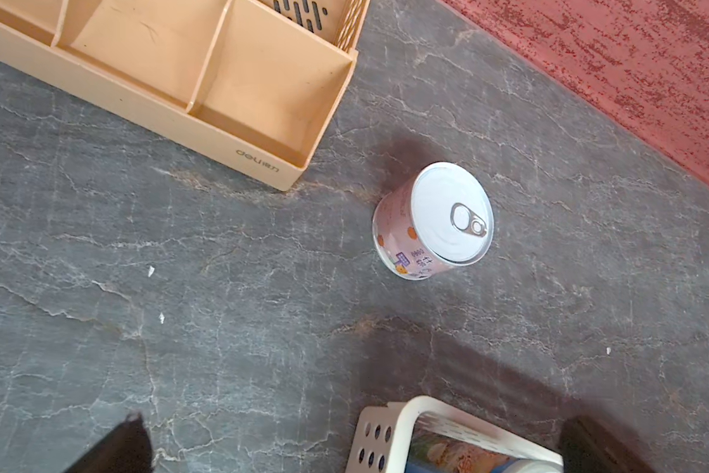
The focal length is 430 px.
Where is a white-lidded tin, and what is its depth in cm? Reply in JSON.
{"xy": [433, 220], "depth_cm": 31.1}
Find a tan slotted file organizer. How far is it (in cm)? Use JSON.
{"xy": [179, 0], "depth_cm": 26.8}
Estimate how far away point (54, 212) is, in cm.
26.5
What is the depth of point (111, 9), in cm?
28.4
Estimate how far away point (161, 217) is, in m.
0.289
